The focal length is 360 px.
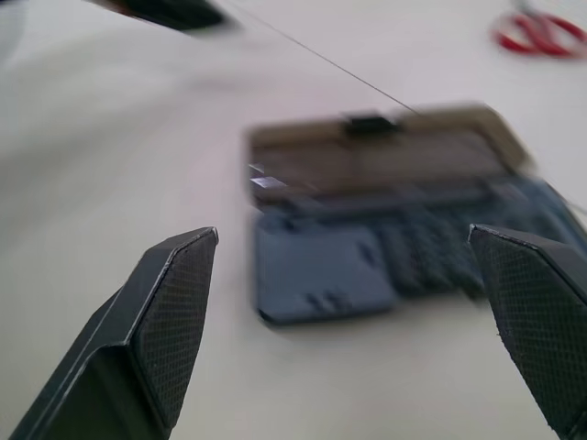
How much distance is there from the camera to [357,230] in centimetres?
22.3

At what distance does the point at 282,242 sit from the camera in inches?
8.65

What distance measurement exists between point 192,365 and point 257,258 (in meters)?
0.14

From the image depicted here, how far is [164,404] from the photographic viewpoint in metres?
0.07

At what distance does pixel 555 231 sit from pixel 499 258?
169mm

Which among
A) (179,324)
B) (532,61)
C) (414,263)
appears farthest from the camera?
(532,61)

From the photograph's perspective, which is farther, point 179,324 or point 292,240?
point 292,240

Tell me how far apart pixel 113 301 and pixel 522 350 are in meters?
0.08

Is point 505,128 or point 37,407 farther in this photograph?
point 505,128

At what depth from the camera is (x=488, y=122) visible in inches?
11.09

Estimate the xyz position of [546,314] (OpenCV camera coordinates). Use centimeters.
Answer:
(5.0, 1.9, 7.0)

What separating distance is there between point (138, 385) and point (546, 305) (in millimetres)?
76

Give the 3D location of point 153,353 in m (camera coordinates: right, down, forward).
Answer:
(-0.023, 0.023, 0.062)

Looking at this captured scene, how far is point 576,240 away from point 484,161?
78 millimetres

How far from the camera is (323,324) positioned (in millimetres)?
201

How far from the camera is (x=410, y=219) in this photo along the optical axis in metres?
0.23

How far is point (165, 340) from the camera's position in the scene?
67 millimetres

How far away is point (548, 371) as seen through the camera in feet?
0.23

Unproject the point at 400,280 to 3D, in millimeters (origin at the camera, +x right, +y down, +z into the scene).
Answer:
(62, 34, 202)

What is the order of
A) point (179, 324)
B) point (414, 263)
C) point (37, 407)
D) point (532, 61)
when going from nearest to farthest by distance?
point (37, 407) → point (179, 324) → point (414, 263) → point (532, 61)

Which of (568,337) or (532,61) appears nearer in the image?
(568,337)

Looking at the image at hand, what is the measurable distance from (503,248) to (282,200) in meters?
0.17

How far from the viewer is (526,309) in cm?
7.6
